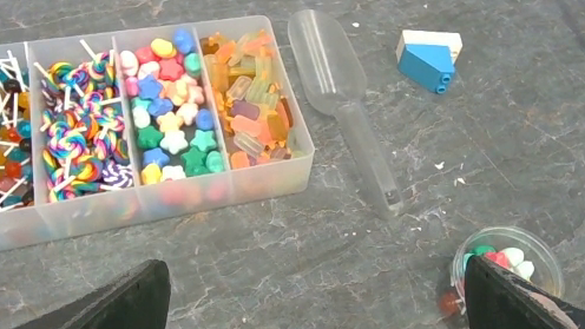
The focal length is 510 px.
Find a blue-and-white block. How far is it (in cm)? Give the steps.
Location: (426, 48)
Edges: (397, 50), (453, 65)
Size in the image = √((453 - 397)² + (65 - 50)²) = 58 px
Physical size ≈ 6.0 cm
Distance from the camera = focal length · physical size / size in the image = 510 · 6.0 / 58 = 52.8 cm
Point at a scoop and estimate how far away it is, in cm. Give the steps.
Location: (333, 76)
Edges: (310, 10), (377, 211)
Size in the image = √((377 - 310)² + (211 - 10)²) = 212 px
Physical size ≈ 21.3 cm
Distance from the camera = focal length · physical size / size in the image = 510 · 21.3 / 212 = 51.2 cm
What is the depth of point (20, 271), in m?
0.401
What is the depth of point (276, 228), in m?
0.447
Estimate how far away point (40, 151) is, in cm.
40.7
